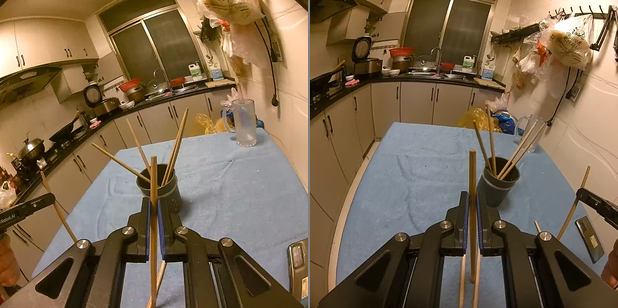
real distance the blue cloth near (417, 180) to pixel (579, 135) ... 71.2 centimeters
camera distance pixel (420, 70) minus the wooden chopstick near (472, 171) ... 150.1 centimeters
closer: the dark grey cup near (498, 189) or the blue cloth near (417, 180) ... The dark grey cup
